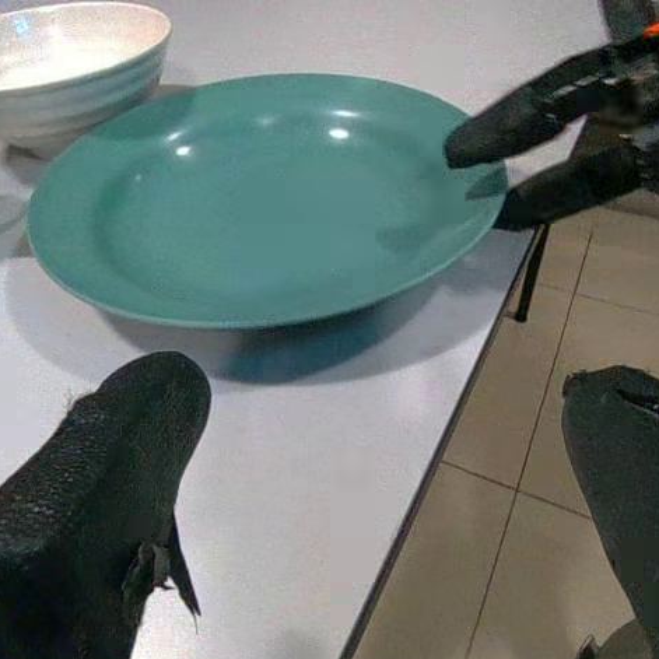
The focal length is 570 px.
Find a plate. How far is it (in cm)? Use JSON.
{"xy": [276, 199], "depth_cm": 29.6}
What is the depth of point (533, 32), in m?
0.451
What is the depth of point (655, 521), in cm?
7.5
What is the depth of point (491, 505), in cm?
88.0
